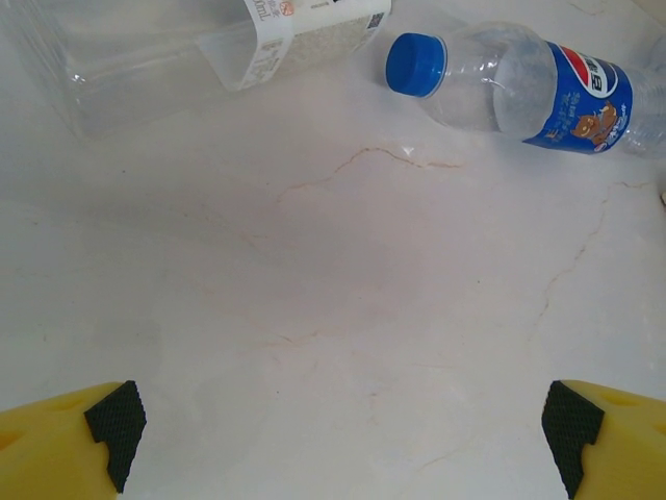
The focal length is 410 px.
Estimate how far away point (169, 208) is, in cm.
17.2
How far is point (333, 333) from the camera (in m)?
0.19
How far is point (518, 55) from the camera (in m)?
0.23
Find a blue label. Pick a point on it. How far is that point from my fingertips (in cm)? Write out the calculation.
Where the fingertips would meet: pixel (340, 401), depth: about 9.4 cm
Blue label: pixel (588, 120), depth: about 25.2 cm
Forward = object depth - fingertip depth = 25.2 - 9.4 = 15.8 cm
Right of the fingertips: about 15.7 cm
Down from the fingertips: about -11.5 cm
Total distance = sqrt(forward^2 + right^2 + down^2) = sqrt(15.8^2 + 15.7^2 + (-11.5)^2) = 25.1 cm
